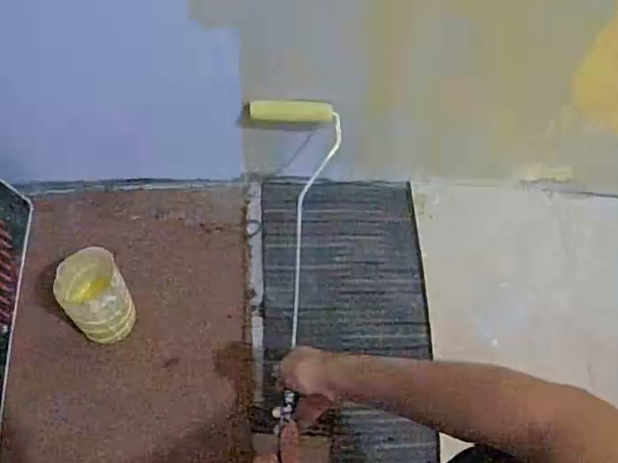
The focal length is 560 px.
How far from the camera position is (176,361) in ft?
2.519

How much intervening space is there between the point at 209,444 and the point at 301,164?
1.501ft

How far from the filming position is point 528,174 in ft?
3.115

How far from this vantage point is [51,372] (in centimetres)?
72.7

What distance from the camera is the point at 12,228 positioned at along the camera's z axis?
0.811 meters

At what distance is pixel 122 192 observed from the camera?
0.894 metres

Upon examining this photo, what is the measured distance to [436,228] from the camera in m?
0.919

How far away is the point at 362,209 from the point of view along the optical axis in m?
0.927

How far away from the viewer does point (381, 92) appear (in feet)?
2.806

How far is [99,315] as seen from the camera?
0.681 m

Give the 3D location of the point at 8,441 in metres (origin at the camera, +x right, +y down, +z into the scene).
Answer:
(-0.419, 0.296, 0.659)

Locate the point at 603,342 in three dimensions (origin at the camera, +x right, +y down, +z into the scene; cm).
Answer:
(54.2, 17.8, 88.5)

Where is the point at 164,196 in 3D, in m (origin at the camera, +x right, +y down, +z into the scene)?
(-0.240, -0.061, 0.908)
